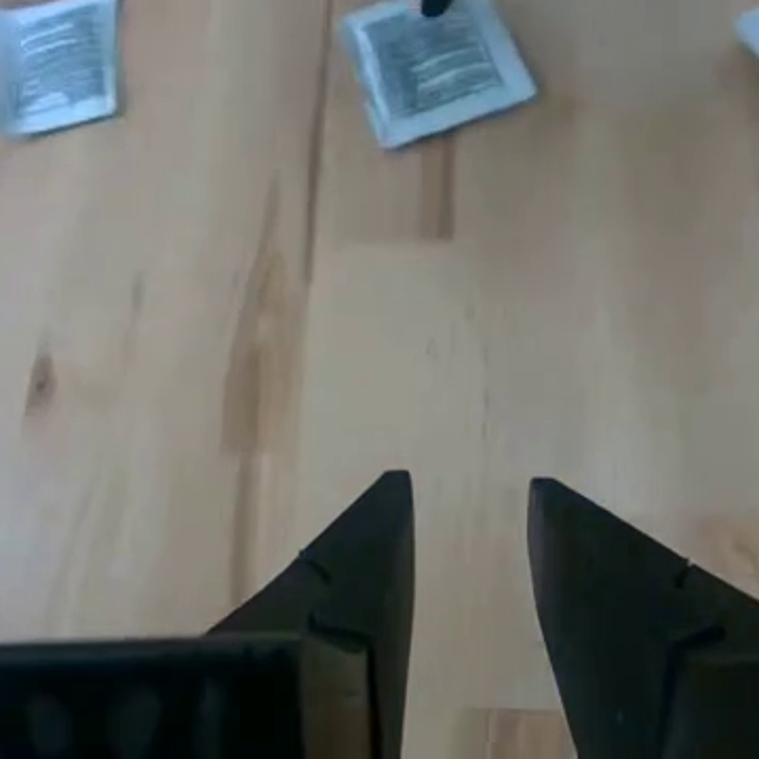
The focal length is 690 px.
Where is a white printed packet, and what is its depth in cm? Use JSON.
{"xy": [439, 66], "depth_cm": 21.8}
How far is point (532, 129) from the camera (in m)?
0.209
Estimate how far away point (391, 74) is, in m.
0.220
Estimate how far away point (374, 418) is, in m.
0.192
